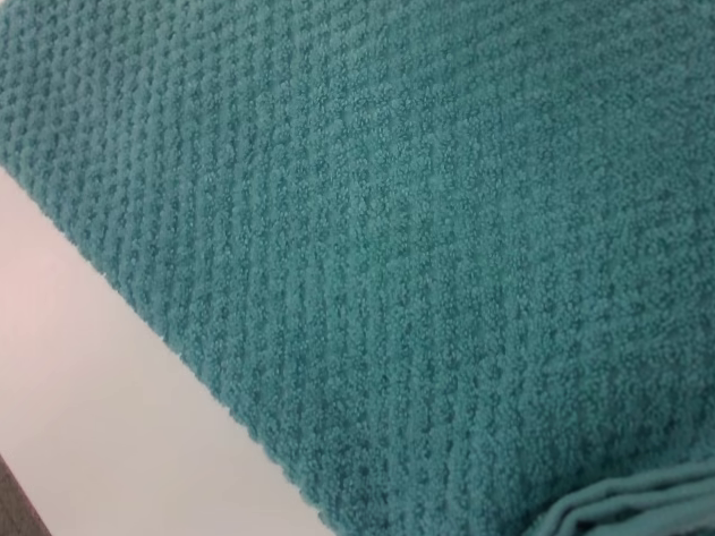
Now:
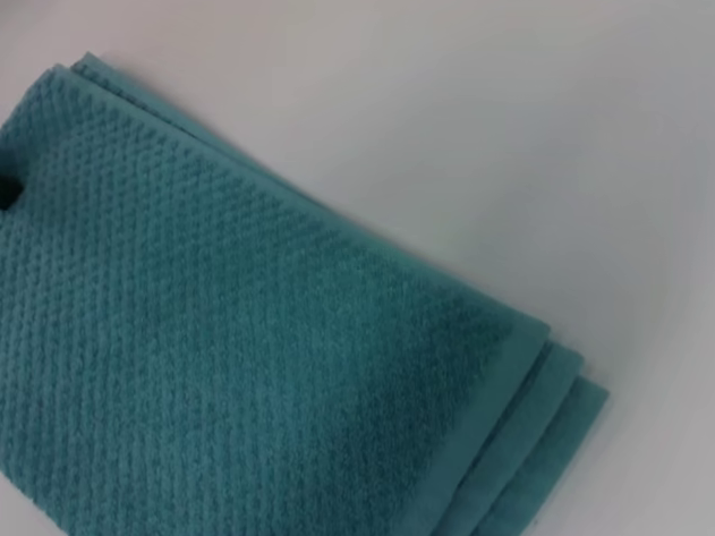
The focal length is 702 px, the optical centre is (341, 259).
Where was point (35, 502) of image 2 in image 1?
[166, 339]
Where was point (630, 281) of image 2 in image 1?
out of view
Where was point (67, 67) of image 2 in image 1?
out of view
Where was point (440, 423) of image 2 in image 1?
out of view
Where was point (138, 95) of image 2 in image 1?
out of view
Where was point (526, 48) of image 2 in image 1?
out of view
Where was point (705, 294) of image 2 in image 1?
out of view
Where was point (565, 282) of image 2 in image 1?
out of view
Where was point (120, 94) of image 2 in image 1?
out of view
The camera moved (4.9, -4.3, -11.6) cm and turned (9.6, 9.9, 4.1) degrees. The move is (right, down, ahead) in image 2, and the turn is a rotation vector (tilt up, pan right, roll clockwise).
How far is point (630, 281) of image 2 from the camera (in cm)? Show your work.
Match in image 1: out of view, so can't triangulate
Depth by eye ≈ 30.6 cm
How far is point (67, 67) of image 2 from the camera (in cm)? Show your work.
Match in image 1: out of view, so can't triangulate
Depth by eye ≈ 35.1 cm
